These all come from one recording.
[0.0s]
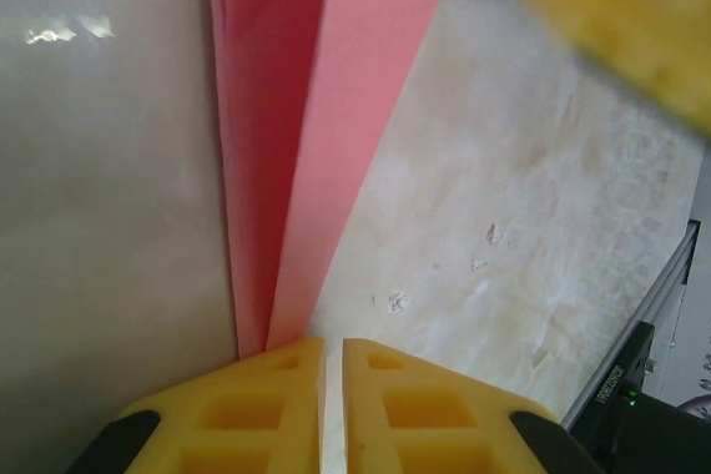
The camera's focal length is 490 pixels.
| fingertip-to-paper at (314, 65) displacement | Left 0 centimetres, up 6 centimetres, back 1 centimetre. |
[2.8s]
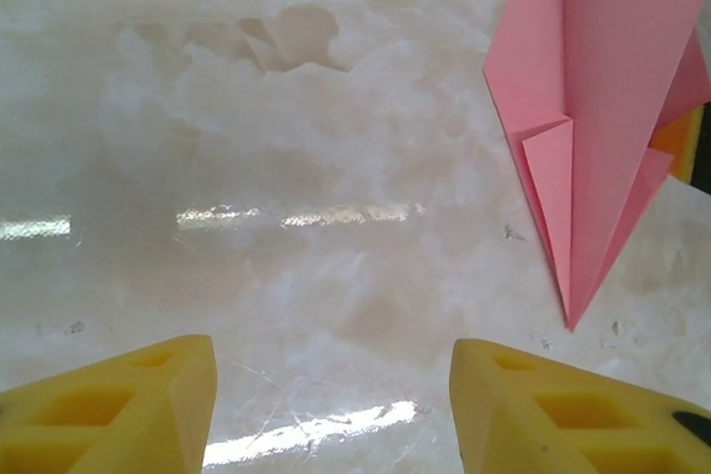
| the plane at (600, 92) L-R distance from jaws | Right 12 centimetres. |
